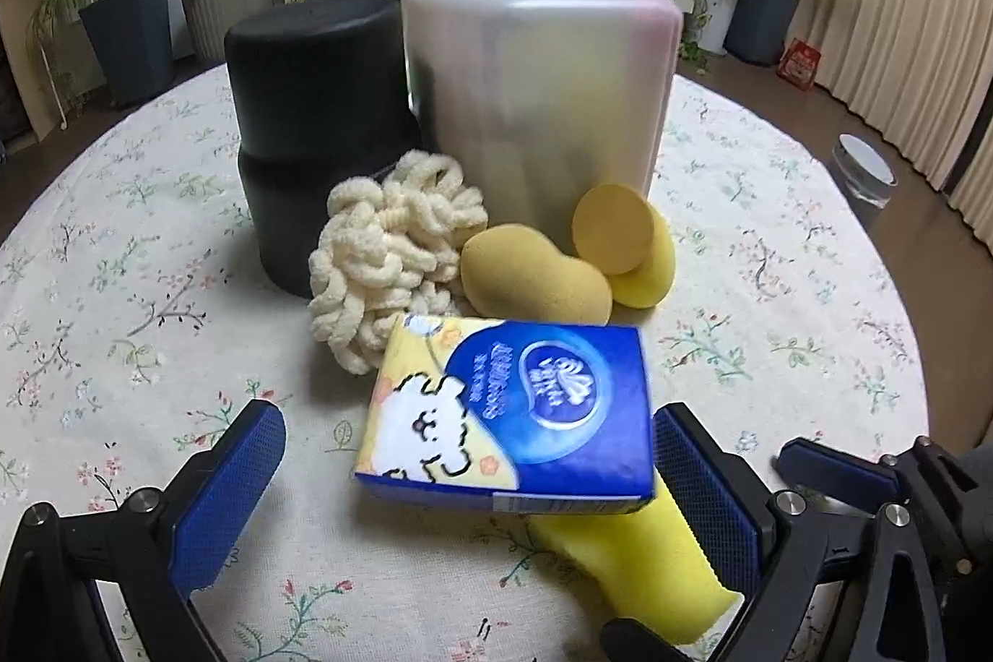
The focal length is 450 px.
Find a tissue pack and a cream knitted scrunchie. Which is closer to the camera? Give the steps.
Tissue pack: at (510, 407), depth ≈ 10.5 cm
Cream knitted scrunchie: at (388, 266), depth ≈ 13.3 cm
Comparison: 10.5 < 13.3
Closer: tissue pack
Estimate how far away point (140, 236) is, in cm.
21.5
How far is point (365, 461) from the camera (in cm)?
10.0
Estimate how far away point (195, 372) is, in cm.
16.0
